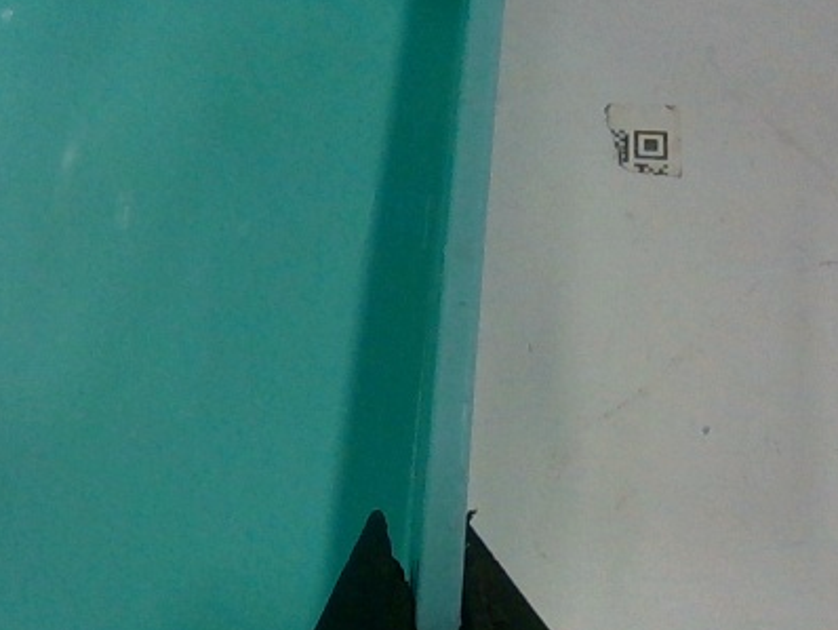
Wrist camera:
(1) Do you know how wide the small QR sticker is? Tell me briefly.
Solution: The small QR sticker: about 1.6 cm.
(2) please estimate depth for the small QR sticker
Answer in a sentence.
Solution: Its depth is about 20.8 cm.
